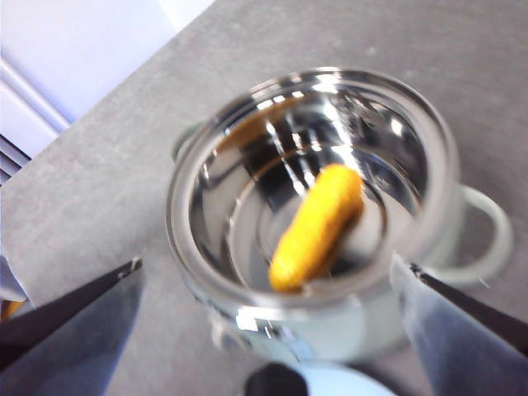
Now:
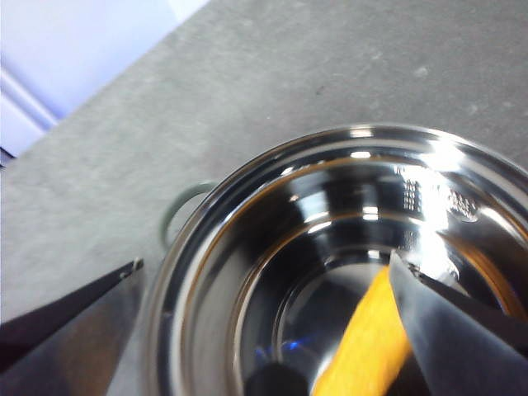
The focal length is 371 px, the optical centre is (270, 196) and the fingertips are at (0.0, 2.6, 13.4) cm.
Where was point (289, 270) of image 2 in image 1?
[270, 184]
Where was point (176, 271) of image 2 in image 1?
[184, 171]
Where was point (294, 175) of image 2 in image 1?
[261, 112]
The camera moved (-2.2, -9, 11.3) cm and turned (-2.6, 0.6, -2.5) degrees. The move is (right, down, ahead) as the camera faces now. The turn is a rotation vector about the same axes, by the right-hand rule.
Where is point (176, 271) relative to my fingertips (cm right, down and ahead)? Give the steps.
In image 1: (184, 171)
Lens distortion: small
Without the rotation = (184, 171) rotated by (2.6, -0.6, 2.5) degrees = (181, 150)
Disparity in y = 150 − 271 = -121 px
Pixels from centre = 150 − 196 = -46 px
Depth = (focal length × move down − pixels from centre × move ahead) / disparity = (371 × (-9) − (-46) × 11.3) / (-121) = (-3339 − (-519.8)) / (-121) = -2819.2 / (-121) = 23.3 cm
Right of the camera = (x − centre x) × depth / focal length = (176 − 270) × 23.3 / 371 = -5.9 cm
Down from the camera = (y − centre y) × depth / focal length = (271 − 196) × 23.3 / 371 = 4.7 cm
Offset = (right, down, depth) − fingertips = (-5.9, 4.7, 23.3) − (0.0, 2.6, 13.4) = (-5.9, 2.1, 9.9) cm
Between the fingers? no
